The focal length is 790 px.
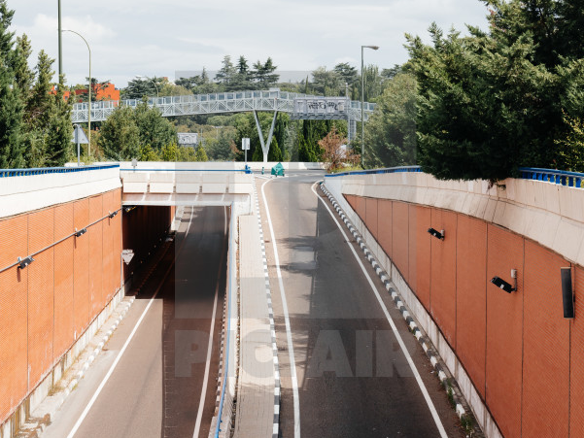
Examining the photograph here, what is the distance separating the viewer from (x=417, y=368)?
1044 inches

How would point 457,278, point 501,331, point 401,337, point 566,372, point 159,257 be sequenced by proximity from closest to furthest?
point 566,372 < point 501,331 < point 457,278 < point 401,337 < point 159,257

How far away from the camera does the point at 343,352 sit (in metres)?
28.1

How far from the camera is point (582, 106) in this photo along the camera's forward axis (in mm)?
20251

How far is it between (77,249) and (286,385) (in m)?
10.5

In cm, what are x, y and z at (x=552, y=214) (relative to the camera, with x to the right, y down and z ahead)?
(532, -10, 1618)

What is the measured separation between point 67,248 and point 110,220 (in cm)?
1036

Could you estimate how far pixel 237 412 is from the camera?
23.2 meters

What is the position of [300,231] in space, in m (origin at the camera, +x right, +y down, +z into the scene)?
(0.52, 0.72, 46.67)

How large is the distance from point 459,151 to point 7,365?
1335 centimetres

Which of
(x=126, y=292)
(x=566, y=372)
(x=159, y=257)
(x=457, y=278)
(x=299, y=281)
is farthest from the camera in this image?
(x=159, y=257)

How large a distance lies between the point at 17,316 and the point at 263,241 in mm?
21988

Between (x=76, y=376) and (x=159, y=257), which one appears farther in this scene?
(x=159, y=257)

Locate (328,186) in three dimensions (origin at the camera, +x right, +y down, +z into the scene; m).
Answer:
(2.86, -2.50, 61.25)

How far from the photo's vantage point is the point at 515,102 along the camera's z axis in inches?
836

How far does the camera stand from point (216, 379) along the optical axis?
1129 inches

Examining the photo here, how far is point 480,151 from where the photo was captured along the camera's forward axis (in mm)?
21124

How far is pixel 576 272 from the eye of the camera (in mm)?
13888

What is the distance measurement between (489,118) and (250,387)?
36.0 feet

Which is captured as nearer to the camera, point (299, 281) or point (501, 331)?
point (501, 331)

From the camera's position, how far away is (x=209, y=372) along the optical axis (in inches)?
1162

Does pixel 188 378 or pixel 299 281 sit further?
pixel 299 281

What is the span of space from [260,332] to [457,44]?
12.6 metres
